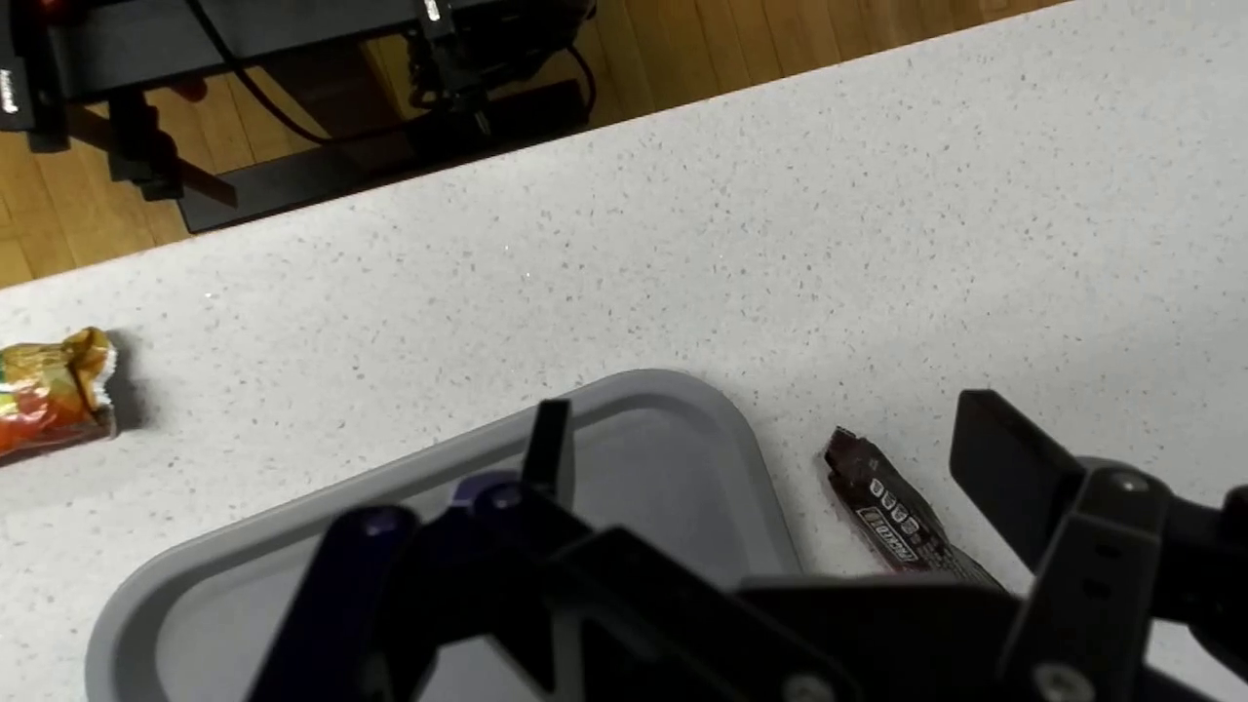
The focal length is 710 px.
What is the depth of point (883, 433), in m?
0.37
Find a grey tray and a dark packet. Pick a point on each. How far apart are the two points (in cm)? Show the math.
Grey tray: at (674, 481), depth: about 34.8 cm
Dark packet: at (894, 518), depth: about 33.9 cm
Offset across the image: about 10.5 cm
Depth offset = 34.8 - 33.9 = 0.9 cm
Straight-line distance = sqrt(offset across the image^2 + depth offset^2) = sqrt(10.5^2 + 0.9^2) = 10.5 cm
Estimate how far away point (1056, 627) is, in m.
0.08
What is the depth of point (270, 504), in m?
0.32
